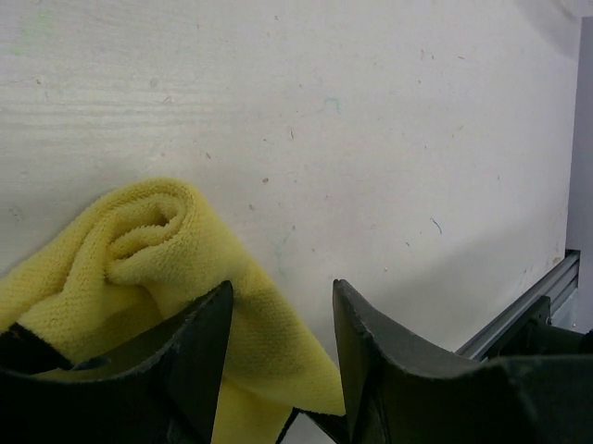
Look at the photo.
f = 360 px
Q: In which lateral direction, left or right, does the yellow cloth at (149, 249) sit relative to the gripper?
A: I'd say left.
